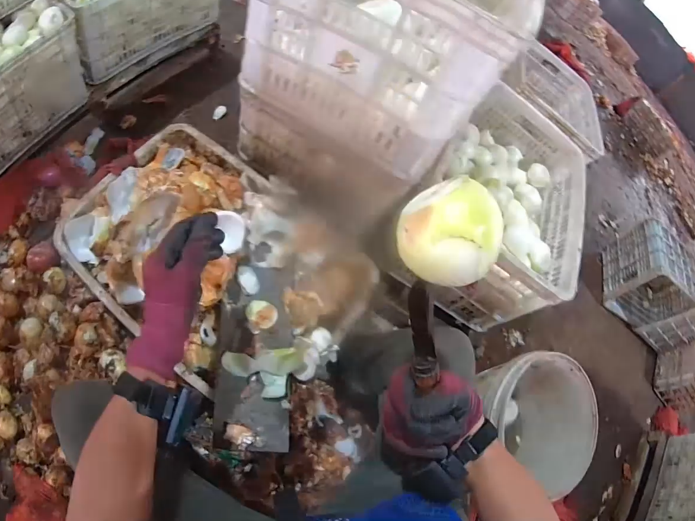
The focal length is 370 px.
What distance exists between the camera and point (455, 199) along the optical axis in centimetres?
22.5

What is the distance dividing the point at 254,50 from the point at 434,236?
41.9 cm

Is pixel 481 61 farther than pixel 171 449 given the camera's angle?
No

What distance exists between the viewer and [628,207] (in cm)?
151.1

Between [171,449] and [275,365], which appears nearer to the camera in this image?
[275,365]

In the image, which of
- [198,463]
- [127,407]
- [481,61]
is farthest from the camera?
[198,463]

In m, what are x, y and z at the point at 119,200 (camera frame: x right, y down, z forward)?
(-0.400, -0.108, 0.545)

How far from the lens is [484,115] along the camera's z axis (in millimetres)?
874

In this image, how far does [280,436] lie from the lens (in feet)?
1.543

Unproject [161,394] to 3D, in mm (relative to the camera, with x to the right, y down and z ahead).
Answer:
(-181, 128, 303)

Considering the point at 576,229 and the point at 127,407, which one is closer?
the point at 127,407

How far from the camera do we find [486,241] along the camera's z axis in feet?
0.716

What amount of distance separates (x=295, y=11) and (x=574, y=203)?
71.7 centimetres

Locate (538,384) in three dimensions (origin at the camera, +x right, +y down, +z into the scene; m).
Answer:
(0.472, 0.303, 0.772)

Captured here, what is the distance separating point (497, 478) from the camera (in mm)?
304

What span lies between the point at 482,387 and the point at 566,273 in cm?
27.9

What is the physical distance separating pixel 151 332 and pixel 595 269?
1.521 m

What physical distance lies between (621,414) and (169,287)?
1497 mm

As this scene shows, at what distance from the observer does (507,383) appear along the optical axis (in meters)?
0.570

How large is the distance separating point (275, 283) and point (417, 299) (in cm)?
32.6

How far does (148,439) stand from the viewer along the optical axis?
0.913 ft

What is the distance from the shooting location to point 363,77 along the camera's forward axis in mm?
421

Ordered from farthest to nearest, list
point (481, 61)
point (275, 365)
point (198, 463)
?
point (198, 463) → point (275, 365) → point (481, 61)
